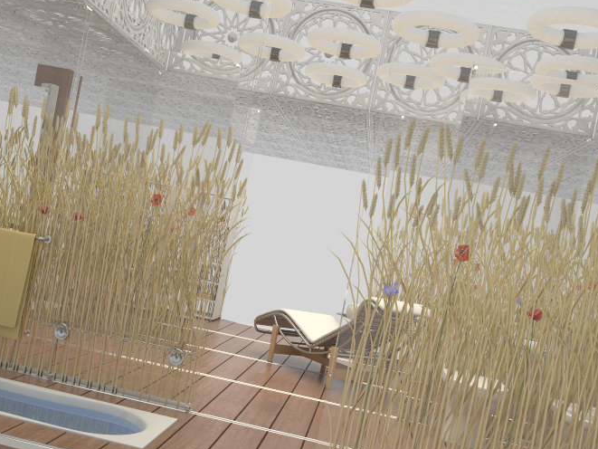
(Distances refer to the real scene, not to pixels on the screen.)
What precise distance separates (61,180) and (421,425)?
269cm

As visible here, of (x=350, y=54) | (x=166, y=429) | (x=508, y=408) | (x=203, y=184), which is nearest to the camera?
(x=508, y=408)

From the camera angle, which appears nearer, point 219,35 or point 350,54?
point 219,35

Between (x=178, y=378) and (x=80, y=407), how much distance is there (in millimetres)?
589

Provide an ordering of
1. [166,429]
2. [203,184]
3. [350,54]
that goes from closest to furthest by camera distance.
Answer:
[166,429] → [203,184] → [350,54]

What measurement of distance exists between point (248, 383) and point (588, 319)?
10.6 ft

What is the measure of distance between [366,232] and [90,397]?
215 cm

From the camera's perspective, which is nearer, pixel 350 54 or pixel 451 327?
pixel 451 327

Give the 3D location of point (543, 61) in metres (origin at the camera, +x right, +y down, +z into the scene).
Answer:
(0.99, -0.66, 3.36)

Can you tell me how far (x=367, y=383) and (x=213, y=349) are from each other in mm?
4090

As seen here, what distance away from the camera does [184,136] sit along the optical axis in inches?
188

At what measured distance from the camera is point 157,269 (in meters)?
4.75

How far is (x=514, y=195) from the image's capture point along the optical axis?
11.0 feet

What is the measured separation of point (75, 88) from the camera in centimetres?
484

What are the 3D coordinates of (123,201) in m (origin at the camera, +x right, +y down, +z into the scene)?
(-1.06, -0.14, 4.78)

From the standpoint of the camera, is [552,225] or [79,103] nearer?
[552,225]

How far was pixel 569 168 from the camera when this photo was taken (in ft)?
10.9

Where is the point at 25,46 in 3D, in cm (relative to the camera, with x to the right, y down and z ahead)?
(-168, -109, 488)

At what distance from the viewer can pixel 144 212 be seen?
477cm

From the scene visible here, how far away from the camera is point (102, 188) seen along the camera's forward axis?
15.7 feet

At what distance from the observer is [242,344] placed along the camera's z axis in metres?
8.01

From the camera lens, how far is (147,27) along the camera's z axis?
15.8ft

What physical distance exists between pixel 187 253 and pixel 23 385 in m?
1.22
